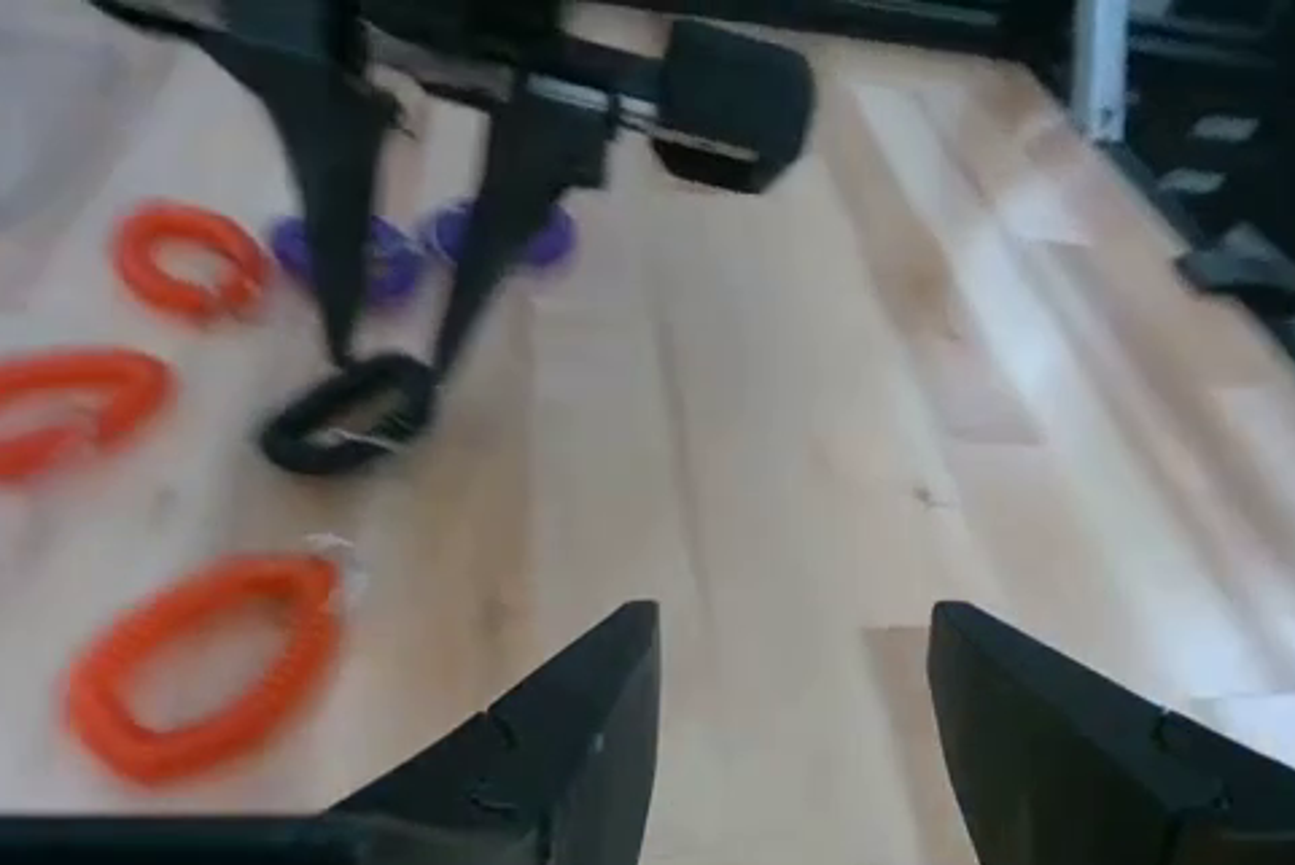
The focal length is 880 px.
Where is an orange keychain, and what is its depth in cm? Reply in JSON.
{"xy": [162, 225], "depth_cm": 30.1}
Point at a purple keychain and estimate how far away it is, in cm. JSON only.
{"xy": [397, 260], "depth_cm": 31.3}
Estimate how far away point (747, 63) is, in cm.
20.3
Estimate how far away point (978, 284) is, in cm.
38.5
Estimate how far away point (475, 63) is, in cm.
20.9
